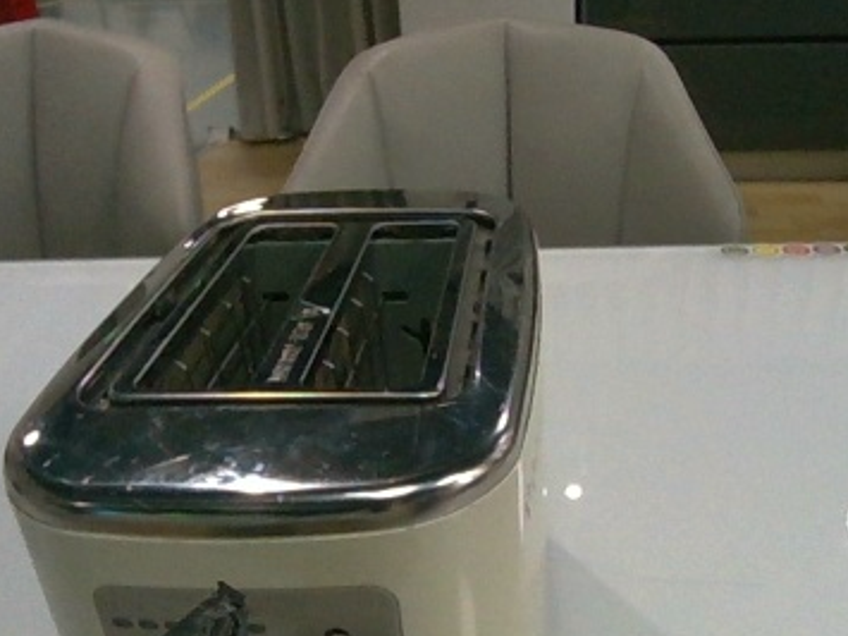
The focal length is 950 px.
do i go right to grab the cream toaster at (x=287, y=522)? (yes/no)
No
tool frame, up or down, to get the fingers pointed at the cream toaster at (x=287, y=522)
Down
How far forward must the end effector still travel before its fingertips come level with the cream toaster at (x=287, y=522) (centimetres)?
11.7 cm
